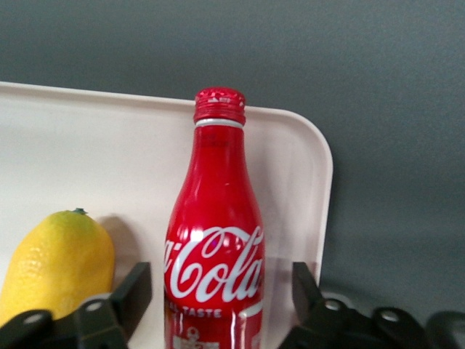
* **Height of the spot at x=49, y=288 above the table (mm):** 57
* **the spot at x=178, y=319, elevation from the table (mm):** 51
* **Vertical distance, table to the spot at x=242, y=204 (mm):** 48
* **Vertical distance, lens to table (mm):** 182
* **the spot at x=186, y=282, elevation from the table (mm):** 54
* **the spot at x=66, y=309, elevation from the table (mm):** 54
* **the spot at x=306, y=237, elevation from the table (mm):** 0
